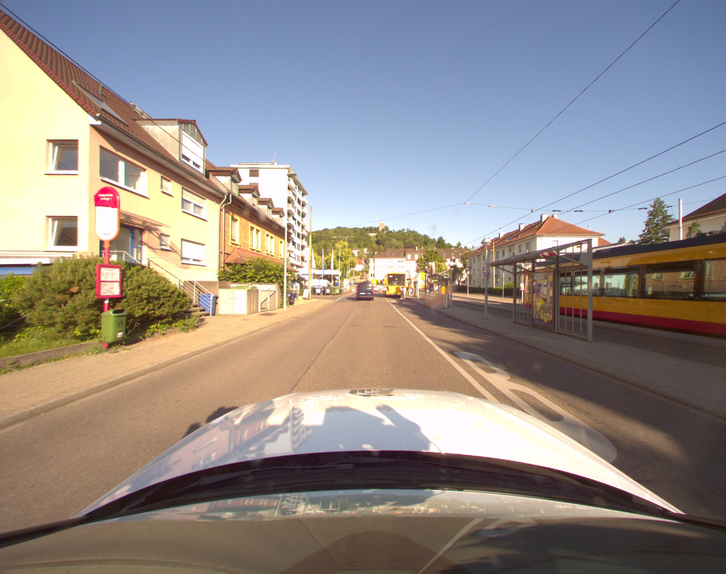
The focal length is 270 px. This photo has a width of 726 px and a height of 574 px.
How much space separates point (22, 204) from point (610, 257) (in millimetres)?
23546

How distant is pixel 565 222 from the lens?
47507 millimetres

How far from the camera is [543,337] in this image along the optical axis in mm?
8052

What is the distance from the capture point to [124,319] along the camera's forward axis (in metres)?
6.24

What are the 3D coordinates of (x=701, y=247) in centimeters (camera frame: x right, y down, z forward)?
(1060, -118, 864)

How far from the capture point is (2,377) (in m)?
4.38

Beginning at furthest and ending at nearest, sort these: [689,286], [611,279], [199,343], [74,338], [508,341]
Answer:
[611,279], [689,286], [508,341], [199,343], [74,338]

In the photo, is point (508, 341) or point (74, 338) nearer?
point (74, 338)

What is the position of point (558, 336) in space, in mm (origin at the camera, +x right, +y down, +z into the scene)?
(5589, 1484, 7976)

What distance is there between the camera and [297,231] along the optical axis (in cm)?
6149

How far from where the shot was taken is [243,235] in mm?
21528

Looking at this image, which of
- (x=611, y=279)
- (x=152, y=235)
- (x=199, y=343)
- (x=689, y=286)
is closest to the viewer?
(x=199, y=343)

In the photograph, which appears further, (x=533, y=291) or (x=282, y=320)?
(x=282, y=320)

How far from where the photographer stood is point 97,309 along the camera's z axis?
607 cm

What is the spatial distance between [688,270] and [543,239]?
136 feet

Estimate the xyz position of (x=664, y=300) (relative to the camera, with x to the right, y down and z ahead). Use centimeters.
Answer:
(1051, 51, 964)

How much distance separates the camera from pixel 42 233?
32.8 ft

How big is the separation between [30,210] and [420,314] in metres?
17.0

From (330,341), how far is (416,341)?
242 cm

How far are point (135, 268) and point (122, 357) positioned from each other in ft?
8.54

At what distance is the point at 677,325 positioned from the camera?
30.1 ft

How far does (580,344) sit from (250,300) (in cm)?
1324

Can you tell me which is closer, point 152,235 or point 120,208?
point 120,208
